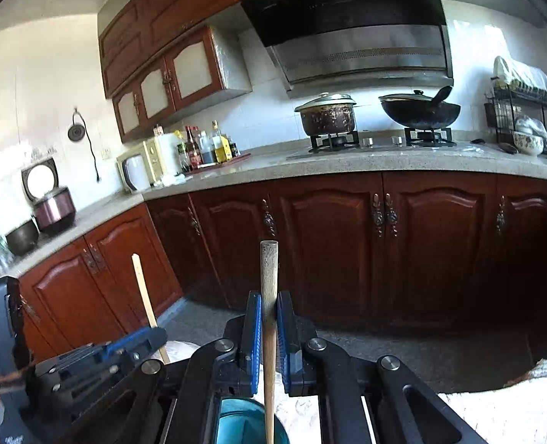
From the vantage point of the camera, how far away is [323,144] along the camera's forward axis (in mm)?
965

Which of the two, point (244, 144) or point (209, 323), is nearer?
point (209, 323)

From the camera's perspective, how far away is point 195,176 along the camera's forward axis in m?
1.04

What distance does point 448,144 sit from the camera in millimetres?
663

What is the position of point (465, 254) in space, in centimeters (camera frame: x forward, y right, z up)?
(60.0, 65.5, -9.3)

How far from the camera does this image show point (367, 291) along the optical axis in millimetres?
843

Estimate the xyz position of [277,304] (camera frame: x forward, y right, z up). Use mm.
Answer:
(114, 2, -41)

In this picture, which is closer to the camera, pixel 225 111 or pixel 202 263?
pixel 202 263

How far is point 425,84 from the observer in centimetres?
84.1

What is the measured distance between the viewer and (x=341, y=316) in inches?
37.77

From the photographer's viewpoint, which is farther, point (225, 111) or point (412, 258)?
point (225, 111)

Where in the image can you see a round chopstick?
(269,273)

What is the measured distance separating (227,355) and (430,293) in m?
0.92

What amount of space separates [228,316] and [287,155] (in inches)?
37.08

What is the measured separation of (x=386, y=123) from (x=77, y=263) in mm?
1667

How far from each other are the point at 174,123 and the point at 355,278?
1.58 meters

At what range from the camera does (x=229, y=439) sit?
0.20 m

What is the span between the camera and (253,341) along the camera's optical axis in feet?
0.25
